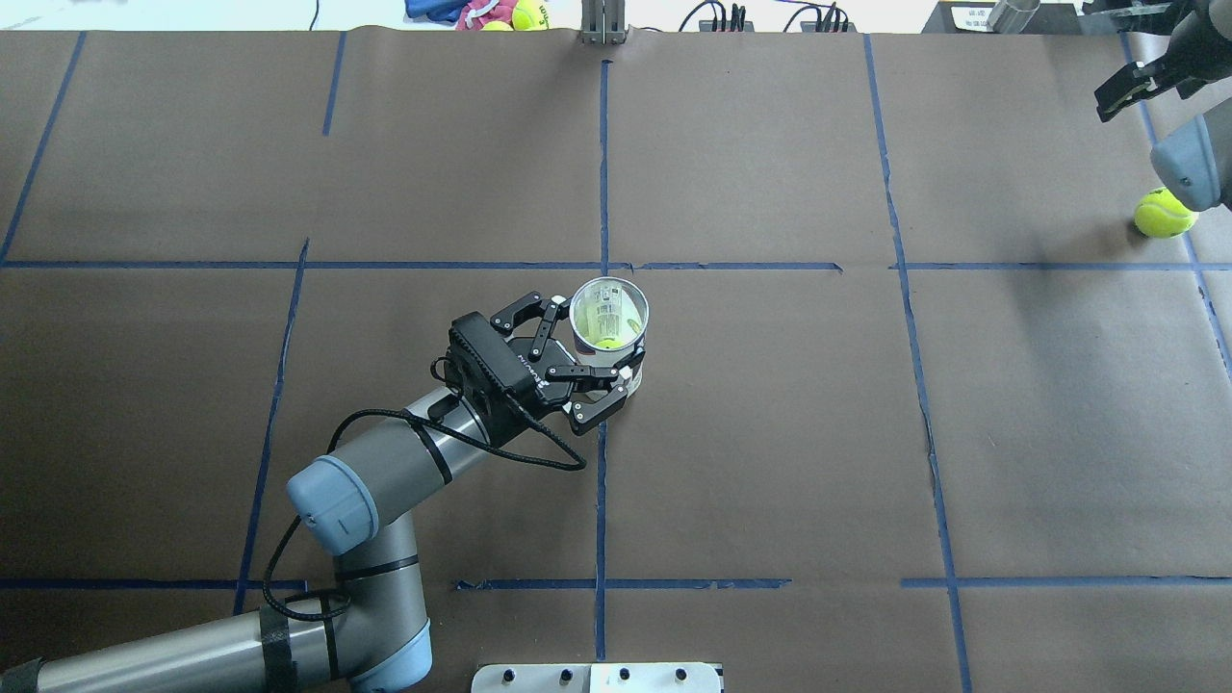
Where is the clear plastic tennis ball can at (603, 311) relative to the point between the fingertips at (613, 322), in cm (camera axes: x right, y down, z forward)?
-1.1, -1.4, 3.8
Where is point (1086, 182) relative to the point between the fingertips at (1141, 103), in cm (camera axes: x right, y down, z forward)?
3.3, 6.0, 14.1
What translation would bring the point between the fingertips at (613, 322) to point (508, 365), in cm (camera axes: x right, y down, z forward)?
-8.1, 3.8, -15.0
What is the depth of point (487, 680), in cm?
70.9
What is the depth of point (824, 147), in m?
0.970
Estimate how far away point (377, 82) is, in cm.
99.3
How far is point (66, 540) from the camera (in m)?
0.761
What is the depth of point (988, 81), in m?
1.013
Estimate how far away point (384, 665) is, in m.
0.590
